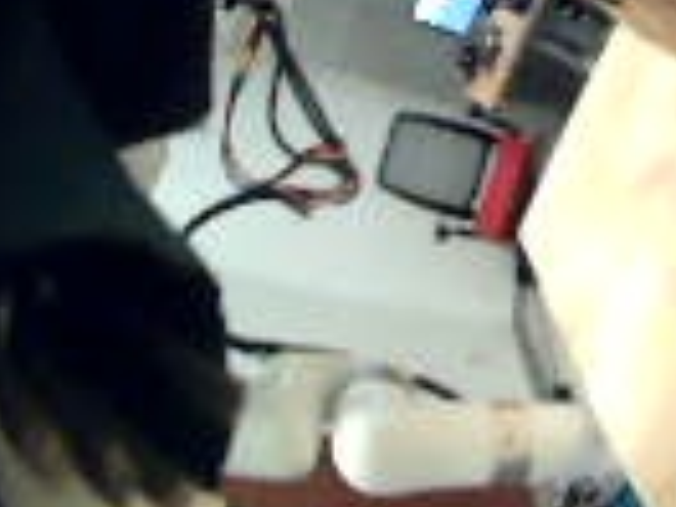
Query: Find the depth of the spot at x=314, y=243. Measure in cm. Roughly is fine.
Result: It's about 245cm away.
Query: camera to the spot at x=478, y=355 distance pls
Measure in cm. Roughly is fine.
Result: 223cm or so.
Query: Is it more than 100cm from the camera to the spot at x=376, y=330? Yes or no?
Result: Yes.
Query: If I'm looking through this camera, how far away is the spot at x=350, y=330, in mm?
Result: I'd estimate 2294mm.
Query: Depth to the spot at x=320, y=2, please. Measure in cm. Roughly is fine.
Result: It's 242cm away.
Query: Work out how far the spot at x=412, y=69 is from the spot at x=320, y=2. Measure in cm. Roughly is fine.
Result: ~74cm
